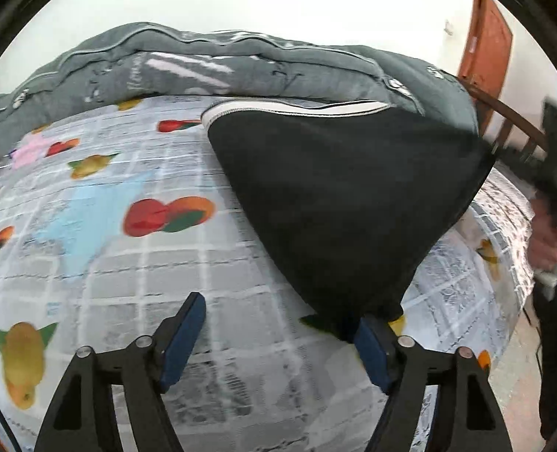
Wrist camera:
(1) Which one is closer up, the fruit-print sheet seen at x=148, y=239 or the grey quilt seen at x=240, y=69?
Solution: fruit-print sheet
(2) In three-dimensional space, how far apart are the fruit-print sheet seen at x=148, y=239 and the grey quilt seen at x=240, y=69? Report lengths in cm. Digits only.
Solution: 39
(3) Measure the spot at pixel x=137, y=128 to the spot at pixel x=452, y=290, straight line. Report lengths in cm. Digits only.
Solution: 48
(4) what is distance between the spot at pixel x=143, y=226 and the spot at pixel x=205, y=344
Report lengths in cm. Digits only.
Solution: 11
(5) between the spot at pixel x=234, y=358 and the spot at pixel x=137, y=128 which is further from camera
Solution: spot at pixel x=137, y=128
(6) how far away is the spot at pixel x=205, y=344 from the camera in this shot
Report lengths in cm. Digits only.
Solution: 11
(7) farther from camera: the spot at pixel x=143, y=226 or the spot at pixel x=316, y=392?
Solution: spot at pixel x=143, y=226
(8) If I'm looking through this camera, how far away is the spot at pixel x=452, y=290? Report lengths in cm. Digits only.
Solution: 17
